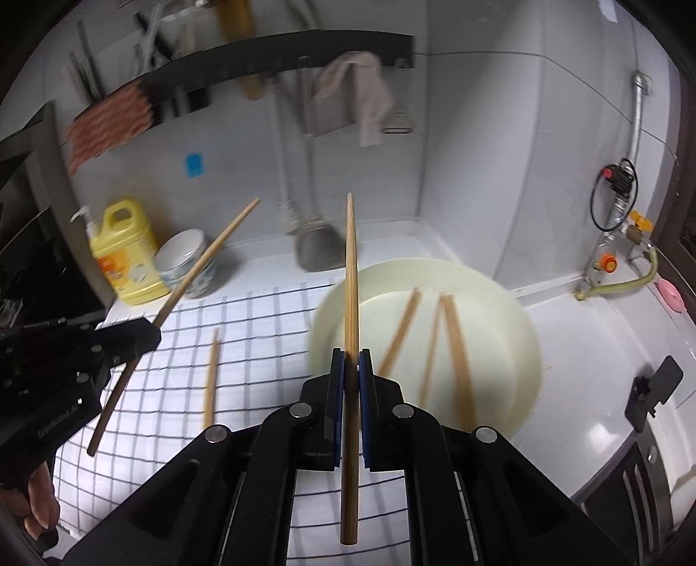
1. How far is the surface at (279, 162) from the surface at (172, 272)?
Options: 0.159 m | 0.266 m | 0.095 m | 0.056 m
0.266 m
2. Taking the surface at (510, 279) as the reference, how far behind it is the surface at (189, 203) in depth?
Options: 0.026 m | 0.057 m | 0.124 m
0.057 m
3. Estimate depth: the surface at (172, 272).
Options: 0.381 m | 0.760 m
0.381 m
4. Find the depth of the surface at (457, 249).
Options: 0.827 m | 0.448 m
0.448 m
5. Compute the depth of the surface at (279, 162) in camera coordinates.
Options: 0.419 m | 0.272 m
0.419 m
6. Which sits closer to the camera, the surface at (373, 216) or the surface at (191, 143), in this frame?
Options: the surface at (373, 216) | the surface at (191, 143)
the surface at (191, 143)
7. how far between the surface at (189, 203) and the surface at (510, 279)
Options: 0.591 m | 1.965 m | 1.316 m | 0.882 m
0.591 m
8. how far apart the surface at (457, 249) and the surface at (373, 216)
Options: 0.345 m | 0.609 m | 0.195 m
0.195 m
